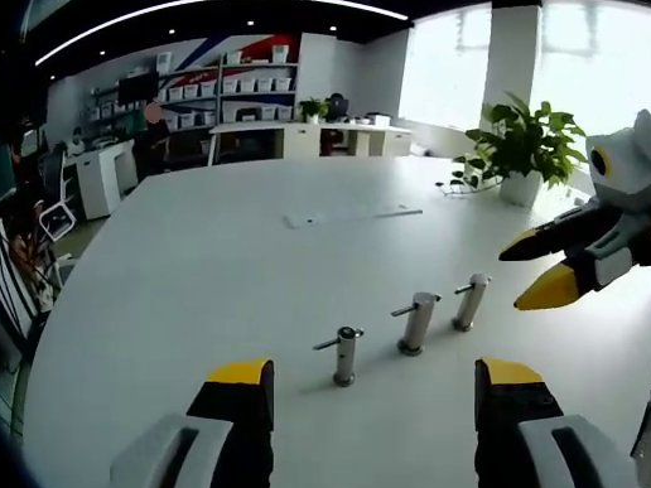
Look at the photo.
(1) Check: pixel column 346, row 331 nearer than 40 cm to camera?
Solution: yes
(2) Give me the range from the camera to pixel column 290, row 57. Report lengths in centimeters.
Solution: 446.7
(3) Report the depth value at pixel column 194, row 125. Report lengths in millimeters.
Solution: 4397
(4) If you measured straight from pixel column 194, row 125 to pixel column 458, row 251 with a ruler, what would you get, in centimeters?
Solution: 538.9
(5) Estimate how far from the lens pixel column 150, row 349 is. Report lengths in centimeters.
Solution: 22.4
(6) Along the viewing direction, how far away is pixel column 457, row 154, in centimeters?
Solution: 303.4
